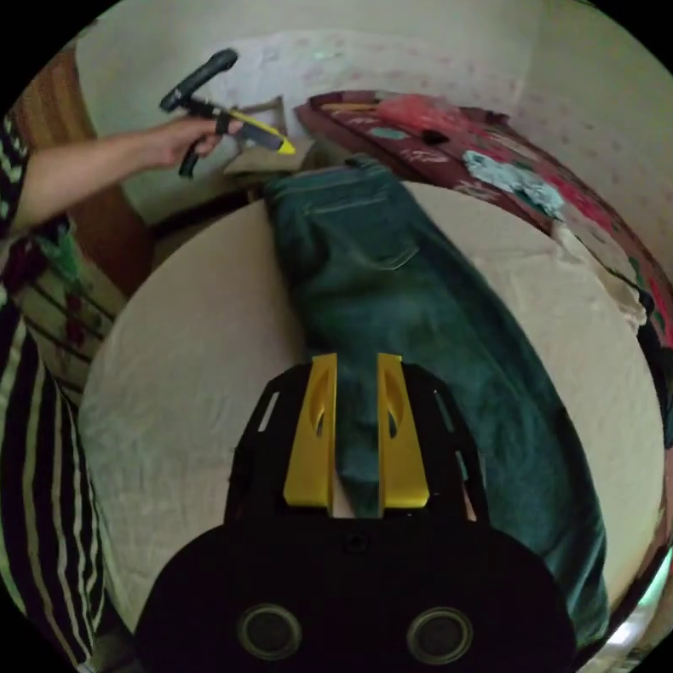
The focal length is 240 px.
Say the depth of point (511,315). Round it. Tell me briefly. The camera is 25 cm from point (511,315).
Give an estimate of the distance between point (213,445) and point (194,259). Round it. Tell me briefly. About 28 cm apart.
Point (411,241): less than 40 cm from camera? Answer yes or no. yes
How far into the scene is point (194,259), counting from the camera? Round it. Tell me briefly. Point (194,259) sits about 34 cm away.
